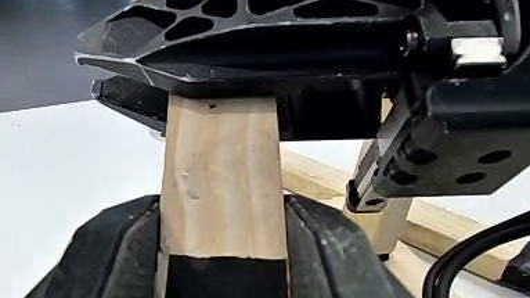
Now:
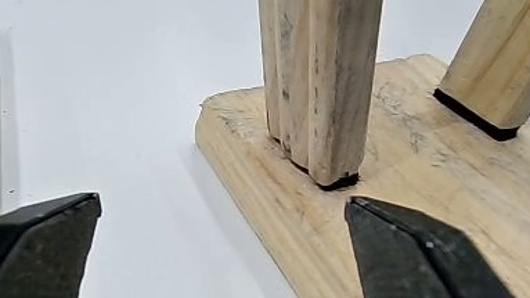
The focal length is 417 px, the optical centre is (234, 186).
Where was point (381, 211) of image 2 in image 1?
on the gripper
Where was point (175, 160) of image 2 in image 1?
out of view
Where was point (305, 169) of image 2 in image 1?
moved
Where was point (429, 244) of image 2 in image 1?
on the gripper
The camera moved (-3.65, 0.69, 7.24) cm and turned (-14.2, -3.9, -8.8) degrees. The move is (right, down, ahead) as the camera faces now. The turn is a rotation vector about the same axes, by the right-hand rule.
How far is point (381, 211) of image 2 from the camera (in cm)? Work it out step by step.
Match in image 1: it moves with the camera, so can't triangulate
Depth ~ 8.3 cm
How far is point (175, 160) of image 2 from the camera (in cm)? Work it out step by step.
Match in image 1: out of view, so can't triangulate
Depth ~ 19.6 cm
